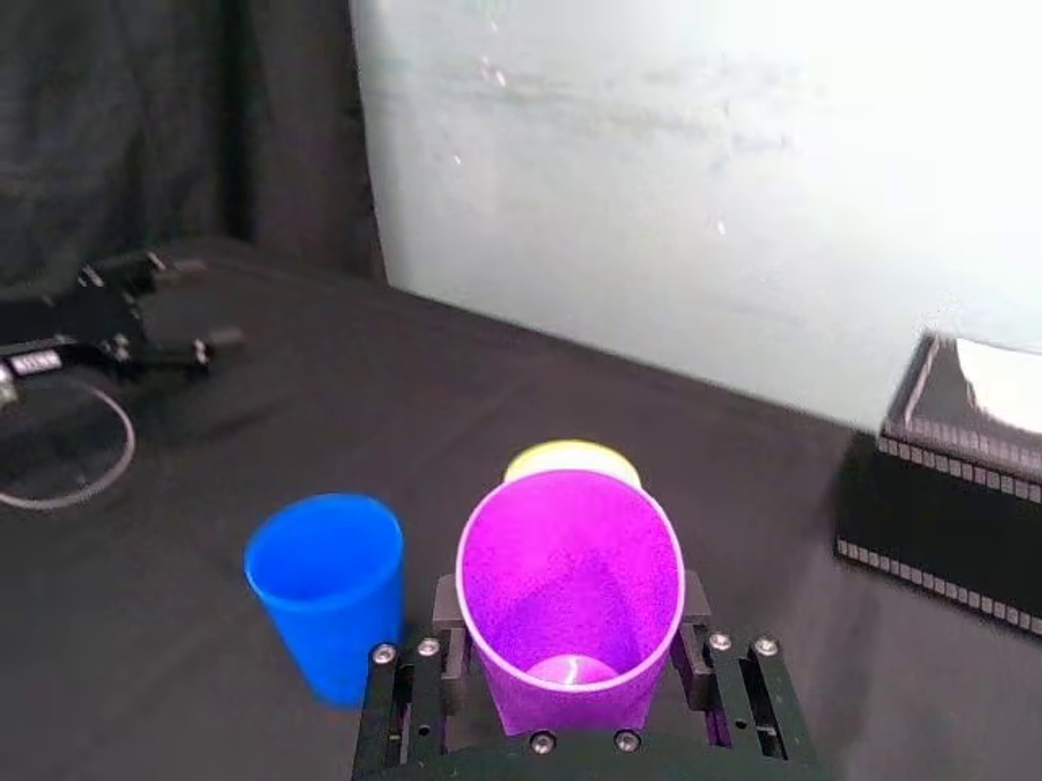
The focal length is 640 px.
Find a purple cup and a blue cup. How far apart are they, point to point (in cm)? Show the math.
Purple cup: at (570, 565), depth ≈ 19.1 cm
Blue cup: at (323, 560), depth ≈ 30.4 cm
Difference in the image plane ≈ 11.3 cm
Depth difference = 30.4 - 19.1 = 11.3 cm
Distance = sqrt(difference in the image plane^2 + depth difference^2) = sqrt(11.3^2 + 11.3^2) = 16.0 cm
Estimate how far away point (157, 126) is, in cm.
76.1
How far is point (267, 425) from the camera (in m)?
0.483
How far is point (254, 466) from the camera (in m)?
0.443
